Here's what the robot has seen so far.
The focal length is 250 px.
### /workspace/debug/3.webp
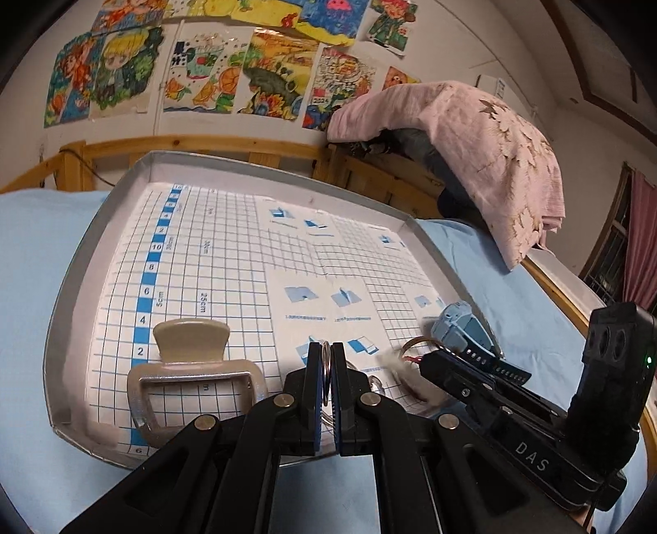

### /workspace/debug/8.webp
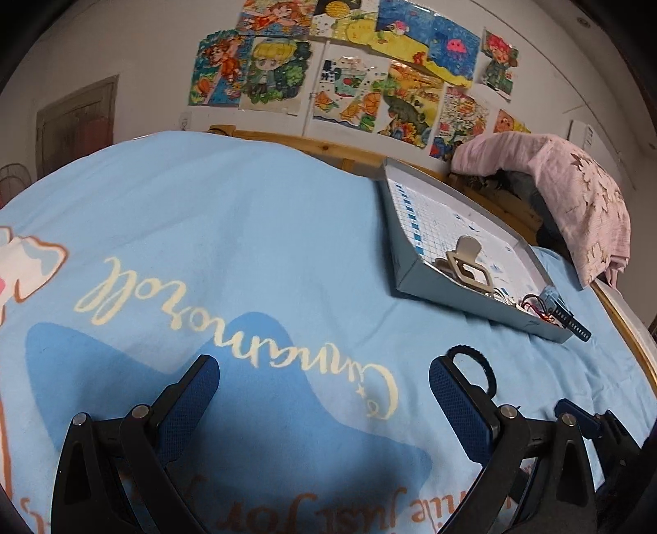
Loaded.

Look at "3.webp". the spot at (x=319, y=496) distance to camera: 10 centimeters
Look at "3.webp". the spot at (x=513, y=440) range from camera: 8 centimeters
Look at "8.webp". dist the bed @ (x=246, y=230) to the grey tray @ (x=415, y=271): 13 centimeters
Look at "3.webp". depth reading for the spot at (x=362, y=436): 7 centimeters
